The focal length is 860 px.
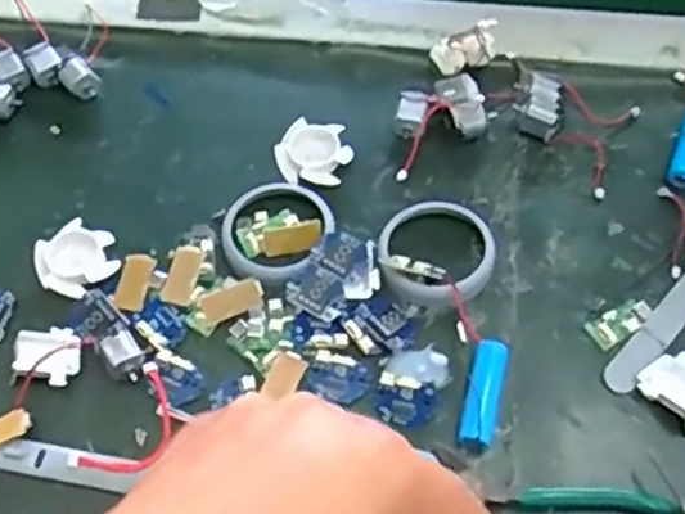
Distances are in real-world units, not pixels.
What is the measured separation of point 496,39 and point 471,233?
0.129 metres

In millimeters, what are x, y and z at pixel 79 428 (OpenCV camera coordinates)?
(-124, 81, 401)

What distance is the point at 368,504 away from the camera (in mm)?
254

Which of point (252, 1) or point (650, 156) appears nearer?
point (650, 156)

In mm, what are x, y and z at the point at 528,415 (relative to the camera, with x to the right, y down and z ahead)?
(86, 74, 402)

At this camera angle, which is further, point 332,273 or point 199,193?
point 199,193

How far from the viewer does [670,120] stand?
487 millimetres

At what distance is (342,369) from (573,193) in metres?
0.162

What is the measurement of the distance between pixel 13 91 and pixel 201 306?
182mm

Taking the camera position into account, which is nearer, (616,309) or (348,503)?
(348,503)

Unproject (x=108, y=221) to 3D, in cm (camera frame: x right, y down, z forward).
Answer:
(-12.4, -1.9, 45.4)

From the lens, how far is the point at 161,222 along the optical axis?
455mm

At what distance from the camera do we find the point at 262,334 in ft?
1.369

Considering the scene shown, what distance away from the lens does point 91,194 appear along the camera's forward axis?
0.464 m

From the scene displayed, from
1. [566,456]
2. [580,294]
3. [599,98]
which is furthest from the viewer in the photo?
[599,98]

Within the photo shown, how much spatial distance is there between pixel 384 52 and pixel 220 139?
11.1 centimetres

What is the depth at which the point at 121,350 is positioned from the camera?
399mm

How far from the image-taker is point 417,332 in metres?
0.419

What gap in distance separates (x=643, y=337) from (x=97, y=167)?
298mm

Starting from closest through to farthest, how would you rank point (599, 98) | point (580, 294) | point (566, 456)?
point (566, 456) → point (580, 294) → point (599, 98)

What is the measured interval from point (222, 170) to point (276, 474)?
24.9cm

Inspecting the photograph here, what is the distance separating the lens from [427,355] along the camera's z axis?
1.355 ft

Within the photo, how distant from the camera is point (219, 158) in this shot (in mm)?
478
